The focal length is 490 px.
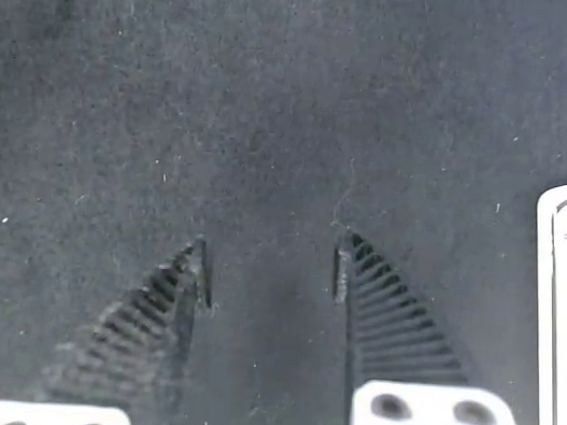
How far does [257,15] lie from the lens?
0.15 m

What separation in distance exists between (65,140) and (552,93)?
0.17 meters

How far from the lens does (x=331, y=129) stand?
164mm

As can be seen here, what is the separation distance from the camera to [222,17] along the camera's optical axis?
0.485 ft

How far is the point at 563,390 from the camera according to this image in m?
0.21

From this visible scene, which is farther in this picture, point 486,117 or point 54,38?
point 486,117

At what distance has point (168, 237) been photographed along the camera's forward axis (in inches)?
6.23

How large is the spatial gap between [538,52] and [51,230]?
0.18 meters

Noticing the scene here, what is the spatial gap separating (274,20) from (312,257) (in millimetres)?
80

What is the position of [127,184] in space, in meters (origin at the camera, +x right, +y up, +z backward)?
(-0.049, 0.009, -0.152)

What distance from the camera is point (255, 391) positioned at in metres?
0.18

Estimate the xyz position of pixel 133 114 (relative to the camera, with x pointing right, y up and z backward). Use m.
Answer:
(-0.047, 0.030, -0.148)

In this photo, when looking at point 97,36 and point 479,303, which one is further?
point 479,303

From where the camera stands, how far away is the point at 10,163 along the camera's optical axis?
14.2 centimetres

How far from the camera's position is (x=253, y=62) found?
15.3 cm

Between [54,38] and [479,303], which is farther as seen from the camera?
[479,303]

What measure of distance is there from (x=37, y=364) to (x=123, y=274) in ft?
0.13

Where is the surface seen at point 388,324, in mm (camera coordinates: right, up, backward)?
(21, -22, -100)

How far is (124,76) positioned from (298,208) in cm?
7.1

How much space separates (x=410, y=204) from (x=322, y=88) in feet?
0.17

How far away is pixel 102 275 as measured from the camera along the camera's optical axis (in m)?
0.15
